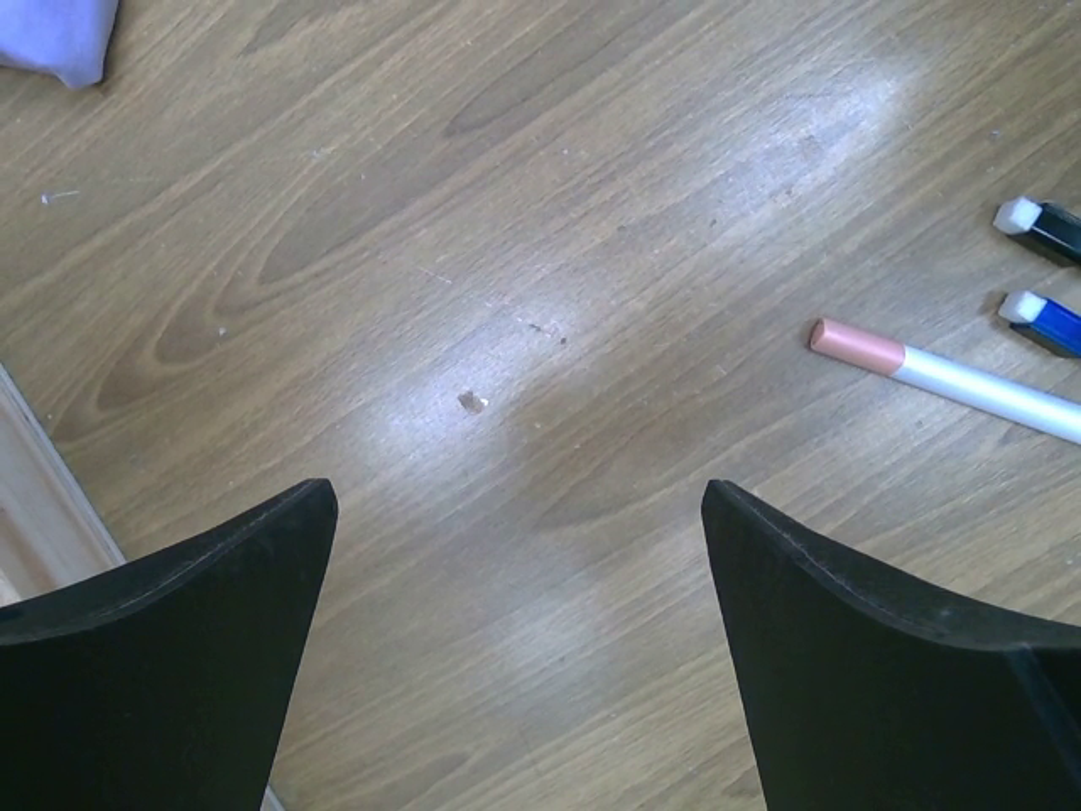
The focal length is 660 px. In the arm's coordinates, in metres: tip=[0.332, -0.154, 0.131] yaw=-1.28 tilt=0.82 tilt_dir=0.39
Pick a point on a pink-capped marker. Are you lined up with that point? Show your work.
Pink-capped marker: pixel (1053, 414)
Spot straight below the gripper: (559, 444)
Offset right in the picture ≈ 0.178 m
Offset up in the picture ≈ 0.012 m
Picture right, in the arm's axes = (cos(yaw), sin(yaw)) = (cos(-1.28), sin(-1.28)) = (0.287, -0.958)
Picture up, in the arm's axes = (-sin(yaw), cos(yaw)) = (0.958, 0.287)
Move = offset right × picture right + offset up × picture up = 0.178 × (0.287, -0.958) + 0.012 × (0.958, 0.287) = (0.063, -0.167) m
New position = tip + move = (0.332, -0.154) + (0.063, -0.167) = (0.395, -0.321) m
Length of the move = √(0.063² + (-0.167)²) = 0.178 m
Lined up (within 0.02 m)? 0.178 ≥ 0.02, so no
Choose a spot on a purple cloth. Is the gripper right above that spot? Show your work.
Purple cloth: pixel (58, 38)
Spot straight below the gripper: (559, 444)
Offset right in the picture ≈ -0.182 m
Offset up in the picture ≈ 0.153 m
Picture right, in the arm's axes = (cos(yaw), sin(yaw)) = (cos(-1.28), sin(-1.28)) = (0.287, -0.958)
Picture up, in the arm's axes = (-sin(yaw), cos(yaw)) = (0.958, 0.287)
Move = offset right × picture right + offset up × picture up = -0.182 × (0.287, -0.958) + 0.153 × (0.958, 0.287) = (0.094, 0.218) m
New position = tip + move = (0.332, -0.154) + (0.094, 0.218) = (0.426, 0.064) m
Length of the move = √(0.094² + 0.218²) = 0.237 m
Lined up (within 0.02 m)? 0.237 ≥ 0.02, so no
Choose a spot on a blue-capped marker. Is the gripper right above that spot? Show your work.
Blue-capped marker: pixel (1037, 316)
Spot straight below the gripper: (559, 444)
Offset right in the picture ≈ 0.167 m
Offset up in the picture ≈ 0.046 m
Picture right, in the arm's axes = (cos(yaw), sin(yaw)) = (cos(-1.28), sin(-1.28)) = (0.287, -0.958)
Picture up, in the arm's axes = (-sin(yaw), cos(yaw)) = (0.958, 0.287)
Move = offset right × picture right + offset up × picture up = 0.167 × (0.287, -0.958) + 0.046 × (0.958, 0.287) = (0.092, -0.147) m
New position = tip + move = (0.332, -0.154) + (0.092, -0.147) = (0.424, -0.301) m
Length of the move = √(0.092² + (-0.147)²) = 0.173 m
Lined up (within 0.02 m)? 0.173 ≥ 0.02, so no
